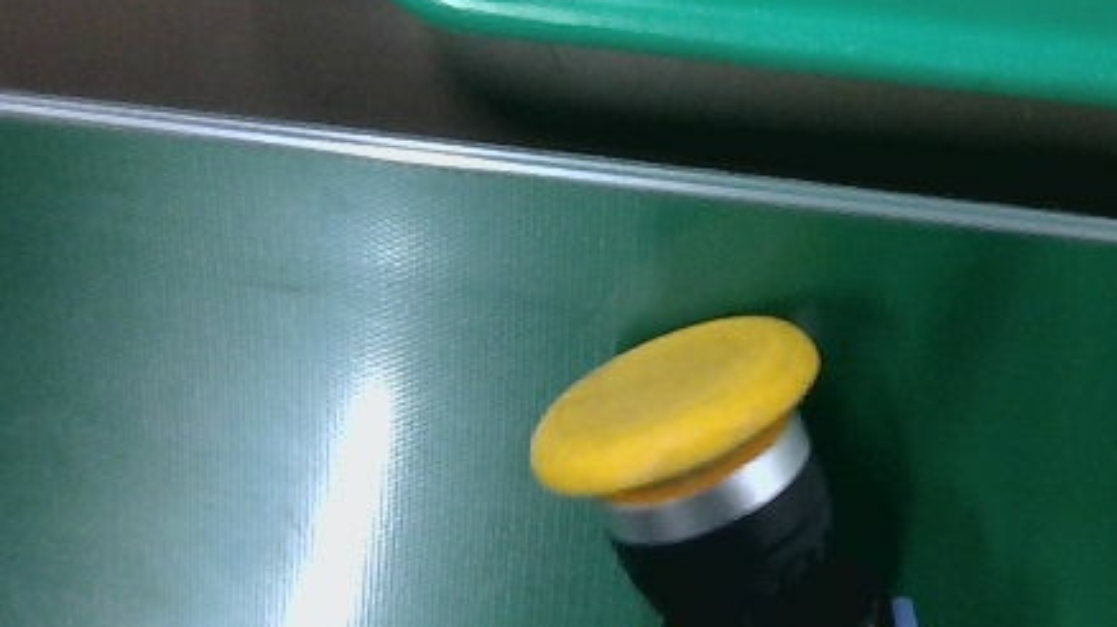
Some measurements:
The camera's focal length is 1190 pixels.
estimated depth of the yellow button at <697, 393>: 15.5 centimeters
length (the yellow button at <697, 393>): 4.1 centimeters
